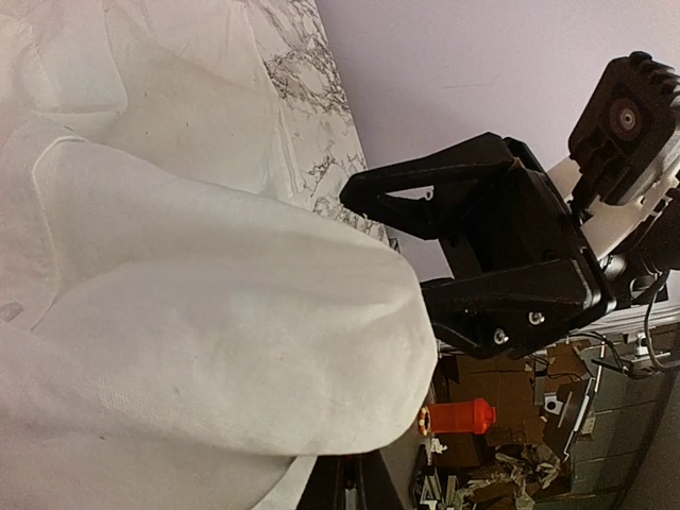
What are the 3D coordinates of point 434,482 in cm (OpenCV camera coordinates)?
(21.6, 54.8, 75.8)

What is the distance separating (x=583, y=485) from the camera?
105.68 inches

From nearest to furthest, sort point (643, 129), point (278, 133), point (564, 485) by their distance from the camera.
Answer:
point (643, 129), point (278, 133), point (564, 485)

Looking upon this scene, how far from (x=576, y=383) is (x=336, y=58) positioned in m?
0.922

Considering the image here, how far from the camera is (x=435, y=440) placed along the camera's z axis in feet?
2.712

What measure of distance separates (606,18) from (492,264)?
66.3 centimetres

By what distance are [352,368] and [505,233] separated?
11.3 centimetres

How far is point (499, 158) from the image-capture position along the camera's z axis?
14.6 cm

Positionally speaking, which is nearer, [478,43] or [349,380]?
[349,380]

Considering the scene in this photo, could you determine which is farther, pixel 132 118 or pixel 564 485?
pixel 564 485

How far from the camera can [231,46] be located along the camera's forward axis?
299 mm

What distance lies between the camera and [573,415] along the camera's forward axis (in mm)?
648

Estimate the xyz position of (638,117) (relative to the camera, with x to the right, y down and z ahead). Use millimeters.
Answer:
(96, -48, 85)

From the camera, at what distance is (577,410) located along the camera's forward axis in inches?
24.77

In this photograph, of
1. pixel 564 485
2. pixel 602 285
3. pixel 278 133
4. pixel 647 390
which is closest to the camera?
pixel 602 285

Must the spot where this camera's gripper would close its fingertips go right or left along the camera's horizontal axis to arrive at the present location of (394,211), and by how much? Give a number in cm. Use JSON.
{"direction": "right", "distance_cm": 2.0}

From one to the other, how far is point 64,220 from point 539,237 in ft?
0.695

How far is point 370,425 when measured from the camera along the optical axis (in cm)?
8.3

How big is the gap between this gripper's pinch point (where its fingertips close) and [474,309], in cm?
6.1

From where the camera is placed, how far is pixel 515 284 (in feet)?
0.387

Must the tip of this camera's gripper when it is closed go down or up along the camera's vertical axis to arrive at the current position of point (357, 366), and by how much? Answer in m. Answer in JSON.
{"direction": "up", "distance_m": 0.027}

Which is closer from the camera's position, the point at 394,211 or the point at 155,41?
the point at 394,211

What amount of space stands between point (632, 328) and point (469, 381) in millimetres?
1847

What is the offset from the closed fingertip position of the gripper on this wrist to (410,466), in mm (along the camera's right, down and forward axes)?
(128, 364, 549)

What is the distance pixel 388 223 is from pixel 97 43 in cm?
21.8

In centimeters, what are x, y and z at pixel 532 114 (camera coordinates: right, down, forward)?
(34.3, -27.3, 56.4)

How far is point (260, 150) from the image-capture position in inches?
12.98
